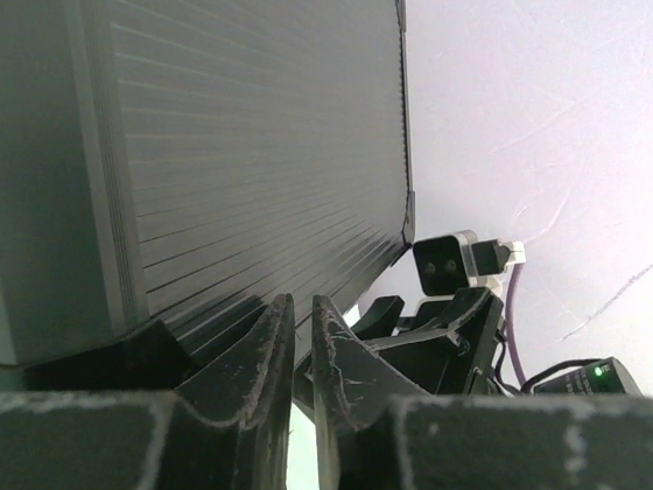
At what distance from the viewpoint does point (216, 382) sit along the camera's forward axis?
82 millimetres

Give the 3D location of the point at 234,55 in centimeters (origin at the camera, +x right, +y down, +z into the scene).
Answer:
(-2.5, -5.1, 13.3)

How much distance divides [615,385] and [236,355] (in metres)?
0.282

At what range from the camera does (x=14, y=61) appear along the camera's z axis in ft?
0.239

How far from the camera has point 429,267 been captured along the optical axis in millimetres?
359

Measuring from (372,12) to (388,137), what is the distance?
0.239 feet

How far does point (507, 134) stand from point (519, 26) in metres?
0.099

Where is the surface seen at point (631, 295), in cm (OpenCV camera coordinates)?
(32.4, 5.4, 54.5)

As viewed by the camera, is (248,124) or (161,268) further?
(248,124)

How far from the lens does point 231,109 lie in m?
0.131

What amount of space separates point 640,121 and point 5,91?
51.2 centimetres

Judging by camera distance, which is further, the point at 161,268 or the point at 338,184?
the point at 338,184

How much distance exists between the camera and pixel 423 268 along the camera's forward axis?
0.362 meters

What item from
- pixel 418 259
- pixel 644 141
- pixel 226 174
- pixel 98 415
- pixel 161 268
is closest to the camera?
pixel 98 415

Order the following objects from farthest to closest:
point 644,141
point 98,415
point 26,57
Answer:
point 644,141 > point 26,57 > point 98,415

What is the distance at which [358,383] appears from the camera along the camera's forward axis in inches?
3.23

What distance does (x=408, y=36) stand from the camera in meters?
0.471

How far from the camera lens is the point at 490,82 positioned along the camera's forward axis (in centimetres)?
47.3

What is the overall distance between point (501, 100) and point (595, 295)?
24.3cm

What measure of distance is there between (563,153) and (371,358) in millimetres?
463

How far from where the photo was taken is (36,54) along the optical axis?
7.4 centimetres

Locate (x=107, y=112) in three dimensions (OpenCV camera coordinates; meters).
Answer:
(-0.038, -0.023, 0.085)

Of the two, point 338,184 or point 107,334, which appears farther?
point 338,184
